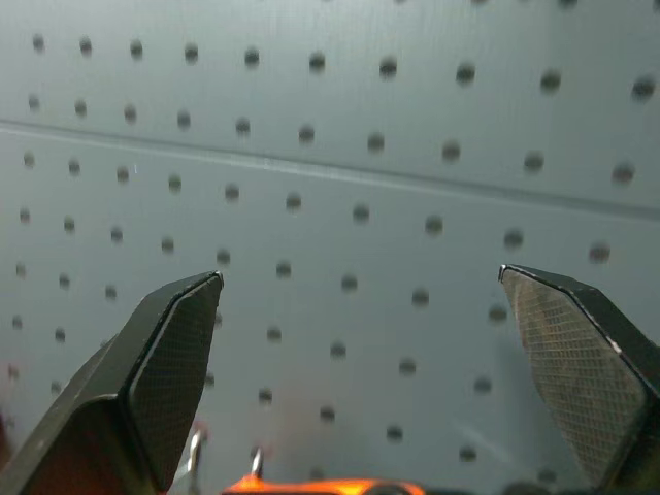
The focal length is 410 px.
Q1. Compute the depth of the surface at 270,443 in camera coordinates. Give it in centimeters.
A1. 16.4cm

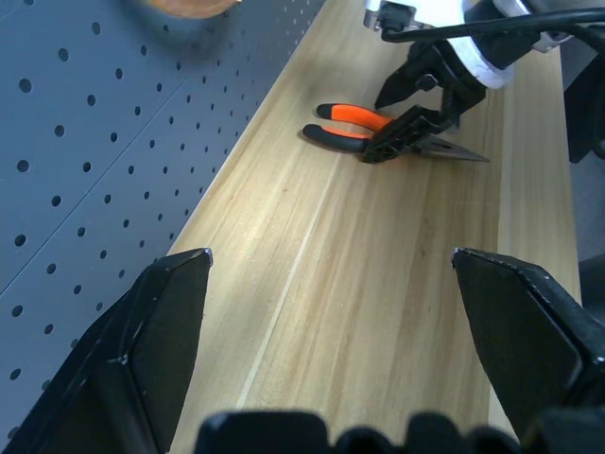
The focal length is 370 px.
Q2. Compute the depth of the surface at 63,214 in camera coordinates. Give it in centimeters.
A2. 18.7cm

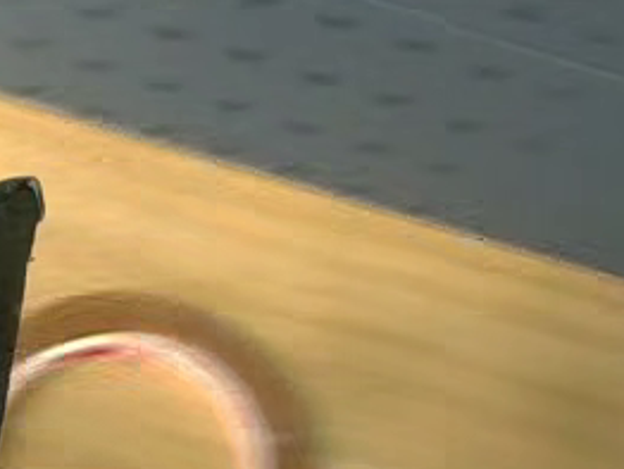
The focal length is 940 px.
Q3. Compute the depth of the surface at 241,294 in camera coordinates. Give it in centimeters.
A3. 31.9cm

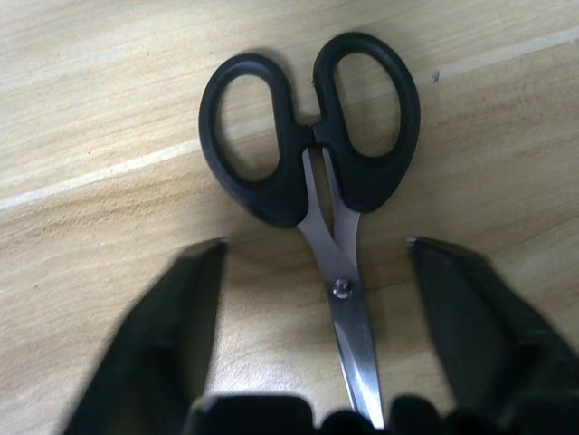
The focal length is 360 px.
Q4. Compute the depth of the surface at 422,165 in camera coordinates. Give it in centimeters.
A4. 11.2cm

